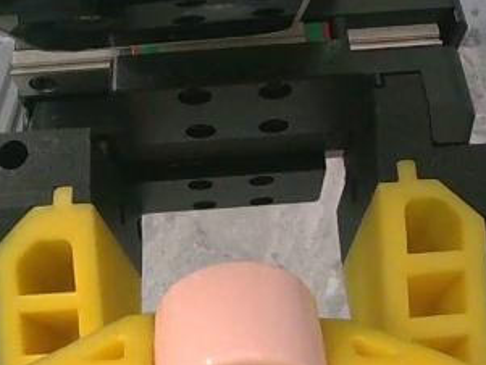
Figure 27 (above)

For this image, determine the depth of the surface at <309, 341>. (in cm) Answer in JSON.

{"result_cm": 7.6}

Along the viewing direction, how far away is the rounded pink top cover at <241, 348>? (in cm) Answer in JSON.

{"result_cm": 7.2}

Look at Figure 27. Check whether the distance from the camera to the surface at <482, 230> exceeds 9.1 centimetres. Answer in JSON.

{"result": true}

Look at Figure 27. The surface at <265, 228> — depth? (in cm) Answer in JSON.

{"result_cm": 50.9}

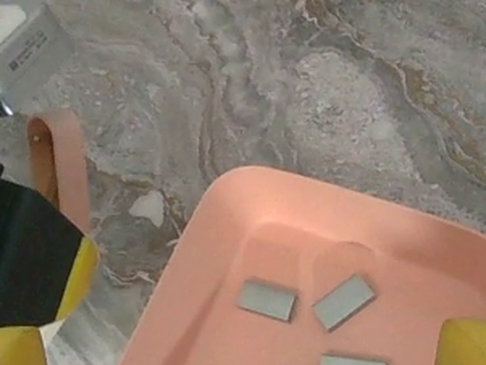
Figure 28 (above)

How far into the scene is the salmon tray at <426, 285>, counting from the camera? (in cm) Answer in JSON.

{"result_cm": 27.9}

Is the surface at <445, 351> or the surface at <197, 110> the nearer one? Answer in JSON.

{"result": "surface at <445, 351>"}

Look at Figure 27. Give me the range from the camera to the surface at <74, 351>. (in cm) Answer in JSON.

{"result_cm": 8.3}

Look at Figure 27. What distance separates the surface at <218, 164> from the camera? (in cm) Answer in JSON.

{"result_cm": 16.0}

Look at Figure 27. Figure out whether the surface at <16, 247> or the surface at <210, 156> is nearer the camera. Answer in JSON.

{"result": "surface at <16, 247>"}

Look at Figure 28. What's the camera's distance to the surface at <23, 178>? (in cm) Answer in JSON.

{"result_cm": 36.8}

